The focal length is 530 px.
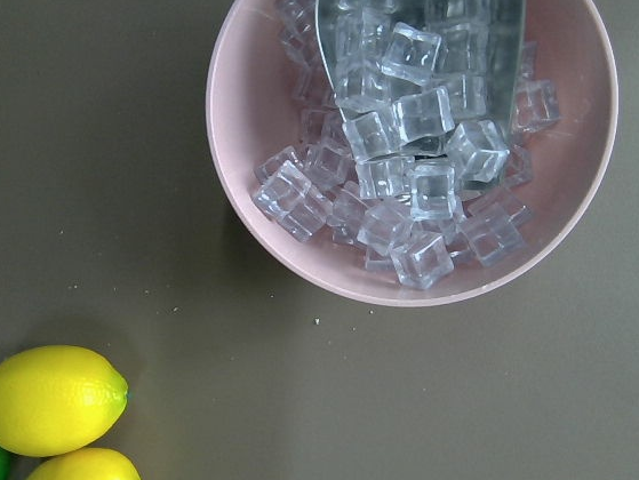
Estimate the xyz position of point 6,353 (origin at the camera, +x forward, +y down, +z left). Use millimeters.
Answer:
(373, 82, 224)

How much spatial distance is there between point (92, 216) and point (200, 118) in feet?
0.34

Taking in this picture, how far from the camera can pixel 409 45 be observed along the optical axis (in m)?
0.26

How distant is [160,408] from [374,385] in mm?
150

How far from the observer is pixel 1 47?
14.51 inches

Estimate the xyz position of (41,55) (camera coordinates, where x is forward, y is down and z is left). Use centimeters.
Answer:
(36.7, -13.1, 19.7)

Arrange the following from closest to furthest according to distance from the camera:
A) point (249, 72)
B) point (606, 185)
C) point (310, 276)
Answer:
point (310, 276) → point (249, 72) → point (606, 185)

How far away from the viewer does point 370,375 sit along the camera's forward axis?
1.186 feet

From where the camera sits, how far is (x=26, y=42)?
0.37 metres

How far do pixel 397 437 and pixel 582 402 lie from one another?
4.87 inches

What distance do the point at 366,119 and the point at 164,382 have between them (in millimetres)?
230

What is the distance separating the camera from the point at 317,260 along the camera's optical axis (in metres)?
0.29

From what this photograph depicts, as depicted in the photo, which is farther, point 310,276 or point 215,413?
point 215,413

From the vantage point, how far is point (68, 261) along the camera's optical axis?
370 mm

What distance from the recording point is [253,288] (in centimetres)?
36.4

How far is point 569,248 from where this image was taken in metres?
0.35

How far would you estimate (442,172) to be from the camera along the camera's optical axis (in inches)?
10.58

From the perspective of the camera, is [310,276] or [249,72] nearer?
[310,276]

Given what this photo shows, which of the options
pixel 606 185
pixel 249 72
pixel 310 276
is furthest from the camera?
pixel 606 185

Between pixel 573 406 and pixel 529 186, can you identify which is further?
pixel 573 406

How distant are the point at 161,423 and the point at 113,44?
0.27 meters

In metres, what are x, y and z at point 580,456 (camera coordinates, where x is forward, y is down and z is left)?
(0.356, 0.143, -0.172)

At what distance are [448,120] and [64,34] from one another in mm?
279
